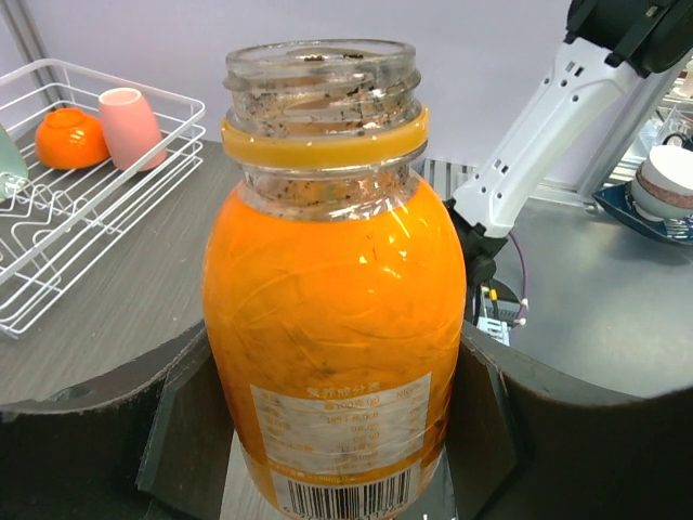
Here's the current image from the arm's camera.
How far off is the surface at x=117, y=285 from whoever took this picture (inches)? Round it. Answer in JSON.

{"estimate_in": 22}

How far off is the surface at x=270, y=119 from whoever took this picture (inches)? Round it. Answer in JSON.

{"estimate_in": 3}

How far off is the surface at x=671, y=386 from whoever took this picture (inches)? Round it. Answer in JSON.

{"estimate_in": 21}

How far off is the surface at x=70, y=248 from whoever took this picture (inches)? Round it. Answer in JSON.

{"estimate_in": 23}

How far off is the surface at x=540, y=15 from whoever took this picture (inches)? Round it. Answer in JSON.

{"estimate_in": 23}

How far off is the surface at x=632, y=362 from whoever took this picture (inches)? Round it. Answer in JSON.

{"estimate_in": 21}

